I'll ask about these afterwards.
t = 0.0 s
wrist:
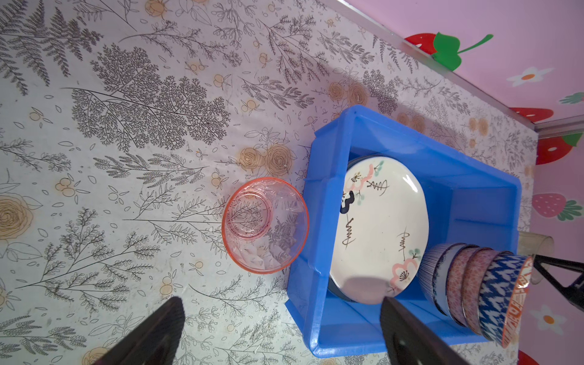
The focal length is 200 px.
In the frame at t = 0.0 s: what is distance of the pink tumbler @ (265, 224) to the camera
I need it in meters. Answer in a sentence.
The photo places the pink tumbler @ (265, 224) at a depth of 0.280 meters.
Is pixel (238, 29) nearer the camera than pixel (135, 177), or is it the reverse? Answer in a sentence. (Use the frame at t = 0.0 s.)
Out of pixel (238, 29) and pixel (135, 177), closest to the camera is pixel (135, 177).
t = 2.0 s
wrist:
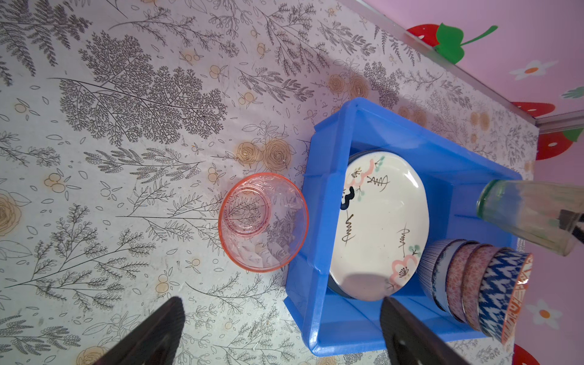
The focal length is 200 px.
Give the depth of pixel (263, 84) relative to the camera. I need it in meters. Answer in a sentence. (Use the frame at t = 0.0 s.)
The scene depth at pixel (263, 84) is 0.280 meters.
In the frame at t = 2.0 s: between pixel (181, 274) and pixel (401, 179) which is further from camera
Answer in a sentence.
Given pixel (181, 274) and pixel (401, 179), the farther one from the lens is pixel (401, 179).
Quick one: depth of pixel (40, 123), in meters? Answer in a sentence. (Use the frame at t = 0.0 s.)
By my estimate, pixel (40, 123) is 0.200 meters from the camera.
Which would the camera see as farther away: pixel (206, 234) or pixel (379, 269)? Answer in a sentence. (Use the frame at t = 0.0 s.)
Between pixel (206, 234) and pixel (379, 269), the more distant from the lens is pixel (379, 269).
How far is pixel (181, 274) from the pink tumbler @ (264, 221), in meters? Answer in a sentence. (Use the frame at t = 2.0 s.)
Taking depth into account, pixel (181, 274) and the pink tumbler @ (264, 221) are 0.114 meters apart.
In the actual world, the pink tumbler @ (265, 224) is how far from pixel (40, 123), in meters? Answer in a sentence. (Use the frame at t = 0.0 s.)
The distance of the pink tumbler @ (265, 224) from pixel (40, 123) is about 0.251 meters.
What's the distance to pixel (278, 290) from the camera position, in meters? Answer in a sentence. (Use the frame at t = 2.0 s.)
The photo places pixel (278, 290) at a depth of 0.289 meters.
